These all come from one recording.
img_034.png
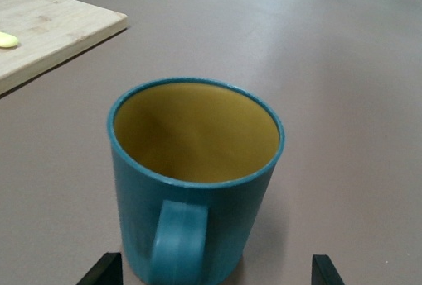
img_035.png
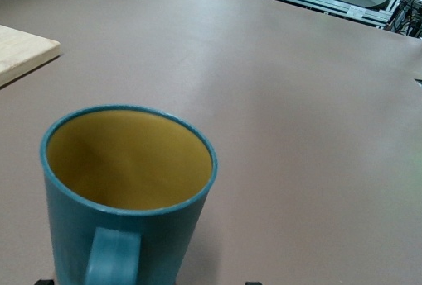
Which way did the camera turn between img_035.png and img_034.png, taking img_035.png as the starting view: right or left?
Left

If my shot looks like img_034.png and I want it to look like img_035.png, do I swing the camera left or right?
Right

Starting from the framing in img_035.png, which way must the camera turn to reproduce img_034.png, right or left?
Left

